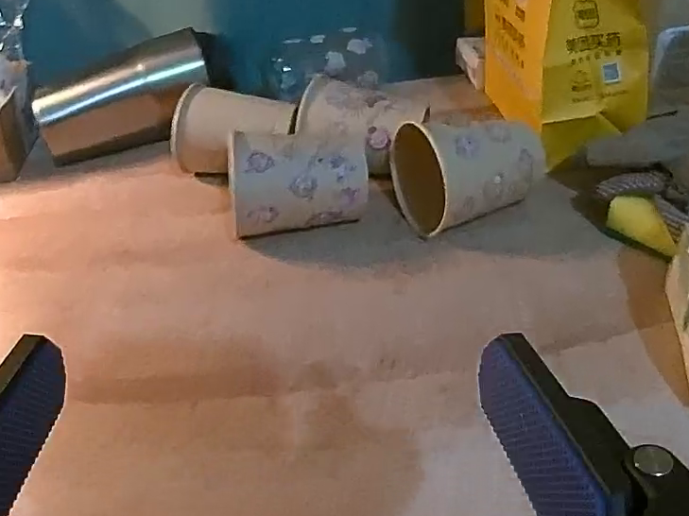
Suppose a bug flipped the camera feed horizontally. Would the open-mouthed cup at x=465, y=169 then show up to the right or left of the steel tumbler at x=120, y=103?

left

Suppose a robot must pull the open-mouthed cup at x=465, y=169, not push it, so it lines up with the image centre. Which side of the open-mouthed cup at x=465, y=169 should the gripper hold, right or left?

left

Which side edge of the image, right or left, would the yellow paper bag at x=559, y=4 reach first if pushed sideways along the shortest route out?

right

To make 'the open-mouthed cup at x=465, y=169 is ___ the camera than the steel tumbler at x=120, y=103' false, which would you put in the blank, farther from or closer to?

farther from

